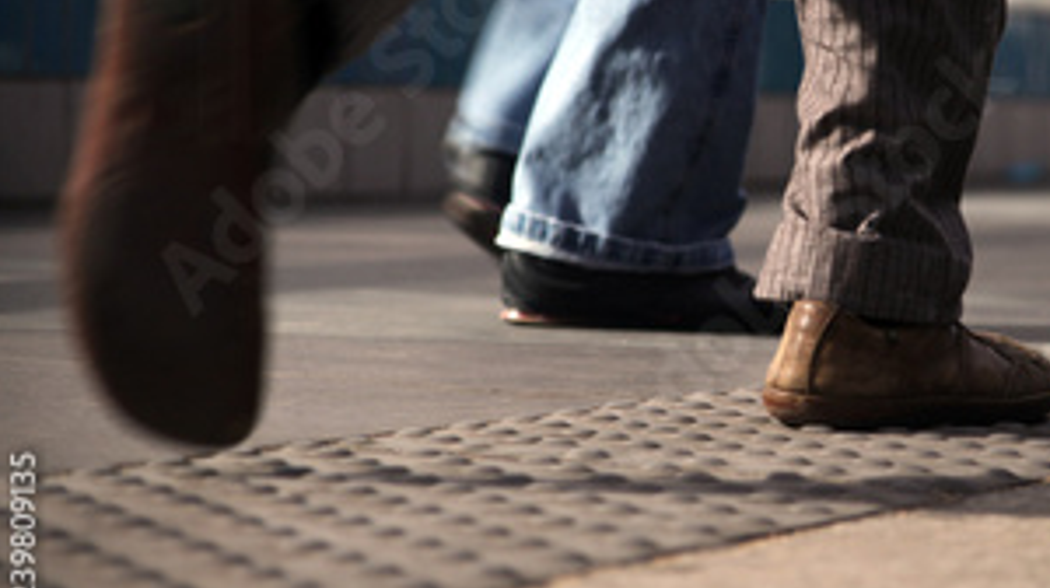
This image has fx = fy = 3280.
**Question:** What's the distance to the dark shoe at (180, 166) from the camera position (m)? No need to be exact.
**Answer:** approx. 1.8 m

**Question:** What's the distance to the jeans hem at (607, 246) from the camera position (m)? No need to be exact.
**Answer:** approx. 2.6 m

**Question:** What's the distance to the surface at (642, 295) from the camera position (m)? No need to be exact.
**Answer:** approx. 2.6 m

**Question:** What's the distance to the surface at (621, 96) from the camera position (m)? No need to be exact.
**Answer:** approx. 2.6 m

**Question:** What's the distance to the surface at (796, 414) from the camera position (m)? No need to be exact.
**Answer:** approx. 2.1 m

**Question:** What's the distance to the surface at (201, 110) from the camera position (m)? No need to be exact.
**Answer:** approx. 1.8 m

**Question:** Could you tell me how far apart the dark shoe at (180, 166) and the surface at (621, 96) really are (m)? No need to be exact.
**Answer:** approx. 0.8 m

